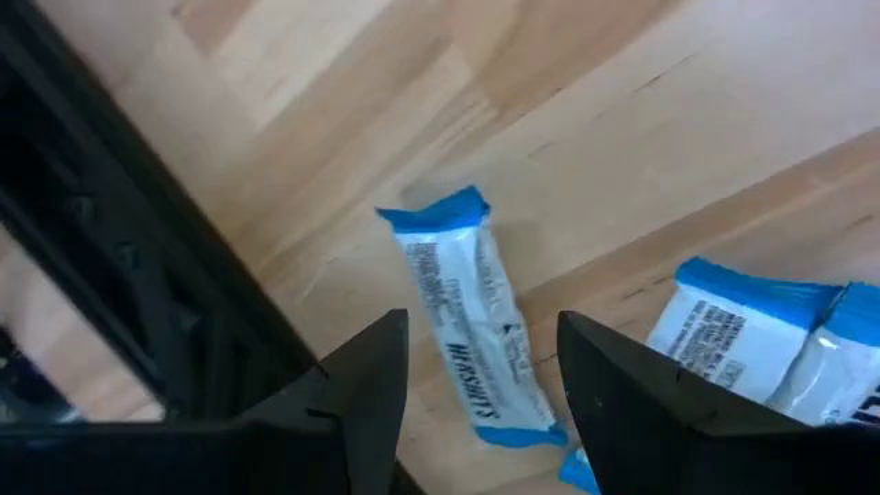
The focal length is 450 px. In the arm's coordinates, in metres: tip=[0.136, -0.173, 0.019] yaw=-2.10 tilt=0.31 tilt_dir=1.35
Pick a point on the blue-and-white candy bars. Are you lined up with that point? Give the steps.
Blue-and-white candy bars: pixel (473, 338)
Where the gripper would land: (500, 290)
Error right in the picture ≈ -0.007 m
Error up in the picture ≈ -0.018 m
Picture right, in the arm's axes = (cos(yaw), sin(yaw)) = (cos(-2.10), sin(-2.10)) = (-0.505, -0.863)
Picture up, in the arm's axes = (-sin(yaw), cos(yaw)) = (0.863, -0.505)
Move = error right × picture right + error up × picture up = -0.007 × (-0.505, -0.863) + (-0.018) × (0.863, -0.505) = (-0.012, 0.015) m
Target = tip + move = (0.136, -0.173) + (-0.012, 0.015) = (0.124, -0.158) m
Length of the move = √((-0.012)² + 0.015²) = 0.019 m
Lined up (within 0.02 m)? 0.019 < 0.02, so yes
